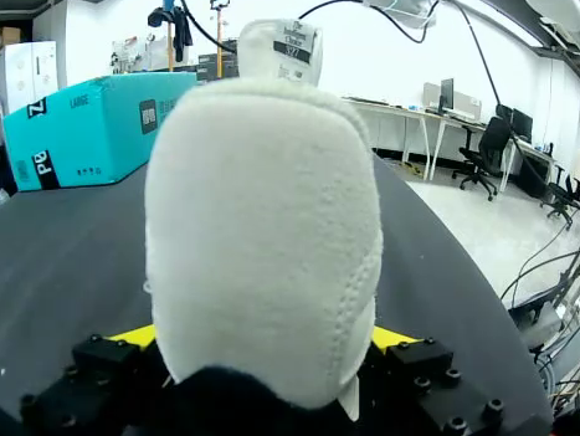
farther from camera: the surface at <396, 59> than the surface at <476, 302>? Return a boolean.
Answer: true
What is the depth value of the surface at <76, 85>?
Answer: roughly 228mm
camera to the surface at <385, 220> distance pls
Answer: roughly 252mm
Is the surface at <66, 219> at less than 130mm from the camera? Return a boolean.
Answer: false
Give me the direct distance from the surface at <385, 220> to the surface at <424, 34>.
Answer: roughly 3459mm
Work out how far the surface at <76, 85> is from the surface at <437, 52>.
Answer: roughly 3700mm
